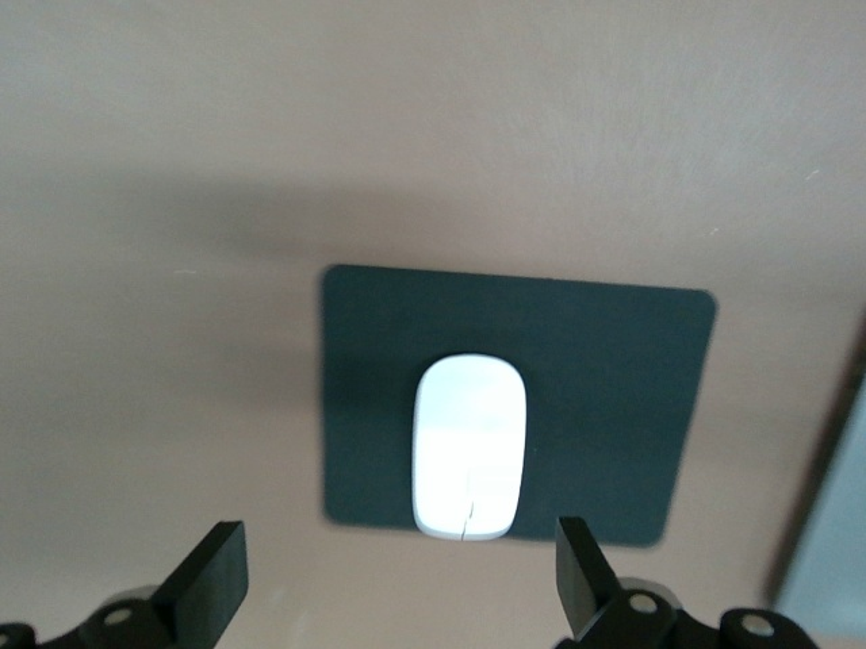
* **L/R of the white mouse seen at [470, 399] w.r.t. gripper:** Right
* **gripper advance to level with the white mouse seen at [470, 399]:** 0.122 metres
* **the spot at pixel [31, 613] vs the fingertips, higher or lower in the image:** Lower
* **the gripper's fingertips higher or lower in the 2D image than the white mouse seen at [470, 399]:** Lower
